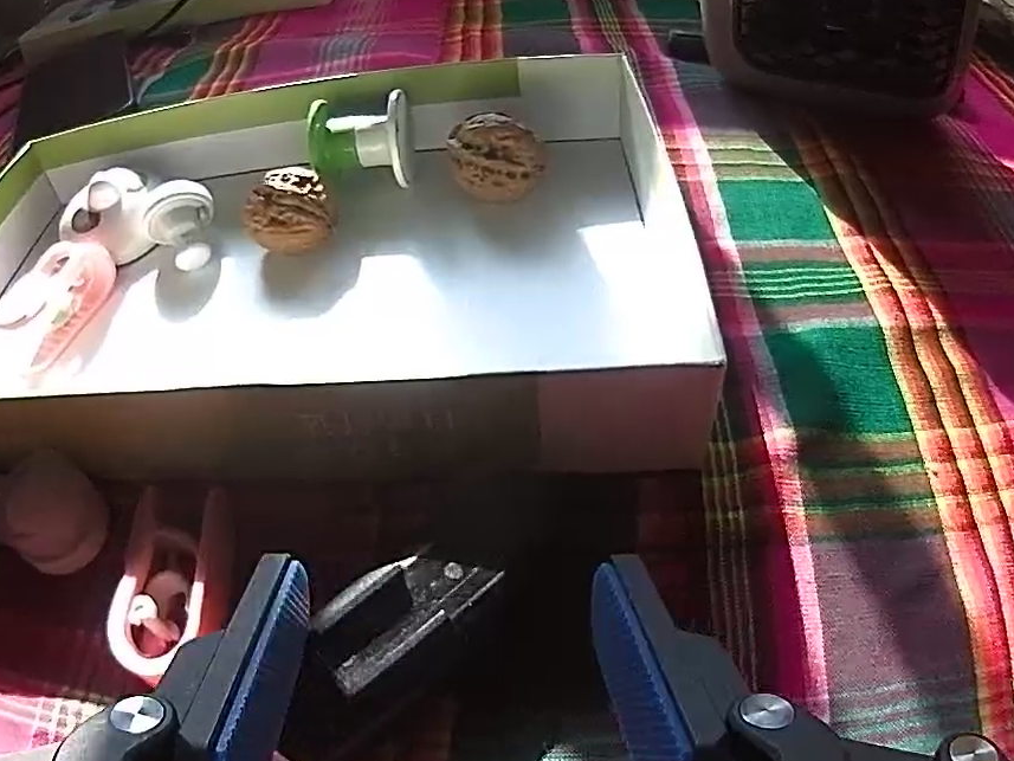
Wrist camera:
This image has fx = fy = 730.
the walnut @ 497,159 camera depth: 0.22 m
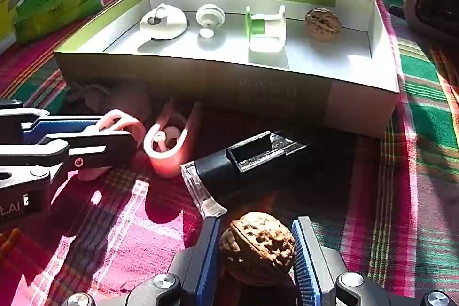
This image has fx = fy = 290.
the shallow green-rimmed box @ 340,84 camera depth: 0.14 m
